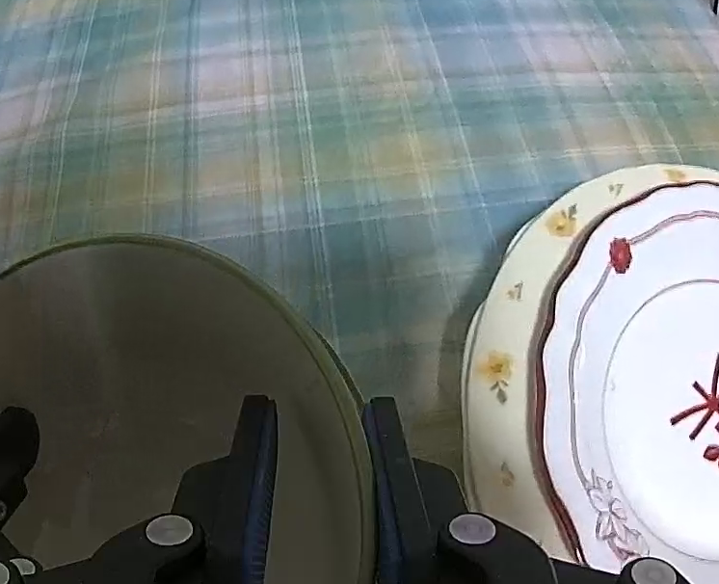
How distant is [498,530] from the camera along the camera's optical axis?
80 millimetres

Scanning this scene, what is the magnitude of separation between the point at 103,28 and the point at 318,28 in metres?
0.14

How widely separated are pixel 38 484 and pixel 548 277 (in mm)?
177

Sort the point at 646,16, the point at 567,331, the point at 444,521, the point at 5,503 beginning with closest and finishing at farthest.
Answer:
1. the point at 444,521
2. the point at 5,503
3. the point at 567,331
4. the point at 646,16

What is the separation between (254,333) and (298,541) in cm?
4.5

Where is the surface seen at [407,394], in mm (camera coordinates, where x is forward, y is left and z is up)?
(230, -19, -40)

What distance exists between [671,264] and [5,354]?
23.2 cm

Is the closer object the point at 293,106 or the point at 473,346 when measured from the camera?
the point at 473,346

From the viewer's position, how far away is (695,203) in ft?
0.69

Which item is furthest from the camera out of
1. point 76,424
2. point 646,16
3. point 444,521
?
point 646,16

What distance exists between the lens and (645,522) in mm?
183

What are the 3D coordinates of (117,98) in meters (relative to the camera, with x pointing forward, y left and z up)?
(0.291, 0.131, 0.105)

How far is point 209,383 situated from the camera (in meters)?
0.13

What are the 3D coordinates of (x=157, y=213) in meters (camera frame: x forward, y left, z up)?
(0.262, 0.093, 0.036)

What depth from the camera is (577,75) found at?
11.99 inches

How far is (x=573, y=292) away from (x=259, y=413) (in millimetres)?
129

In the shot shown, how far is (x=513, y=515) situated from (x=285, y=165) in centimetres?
18.5

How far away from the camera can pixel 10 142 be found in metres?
0.28

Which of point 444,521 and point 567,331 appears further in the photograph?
point 567,331

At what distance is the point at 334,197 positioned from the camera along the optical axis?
267mm

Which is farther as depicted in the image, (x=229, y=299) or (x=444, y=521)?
(x=229, y=299)

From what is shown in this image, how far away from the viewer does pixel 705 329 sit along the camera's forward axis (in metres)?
0.21

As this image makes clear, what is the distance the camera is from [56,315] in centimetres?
13.6
